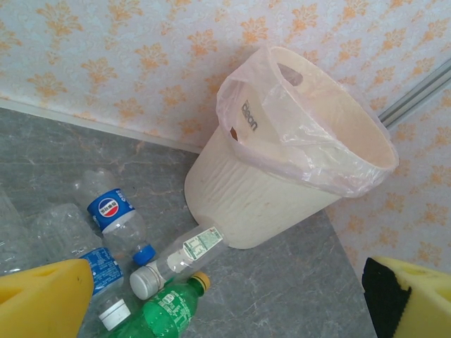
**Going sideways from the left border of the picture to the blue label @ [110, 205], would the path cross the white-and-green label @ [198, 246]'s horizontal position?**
no

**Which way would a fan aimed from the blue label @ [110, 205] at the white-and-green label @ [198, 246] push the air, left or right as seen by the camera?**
right

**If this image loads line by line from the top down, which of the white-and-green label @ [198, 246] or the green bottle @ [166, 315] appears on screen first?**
the white-and-green label

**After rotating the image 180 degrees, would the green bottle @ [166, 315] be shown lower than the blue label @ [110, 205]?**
no

